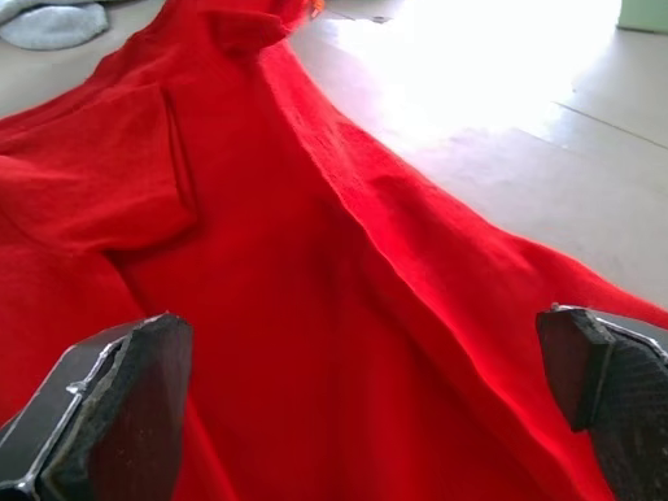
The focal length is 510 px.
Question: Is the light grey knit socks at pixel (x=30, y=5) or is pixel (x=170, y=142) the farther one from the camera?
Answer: light grey knit socks at pixel (x=30, y=5)

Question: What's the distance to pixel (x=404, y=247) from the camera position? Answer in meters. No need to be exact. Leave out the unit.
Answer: 0.17

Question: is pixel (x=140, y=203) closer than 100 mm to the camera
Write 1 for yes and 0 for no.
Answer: 0

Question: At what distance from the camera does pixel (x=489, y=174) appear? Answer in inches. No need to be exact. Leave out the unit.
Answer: 9

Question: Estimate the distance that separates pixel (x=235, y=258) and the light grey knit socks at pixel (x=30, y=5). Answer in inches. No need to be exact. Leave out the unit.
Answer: 13

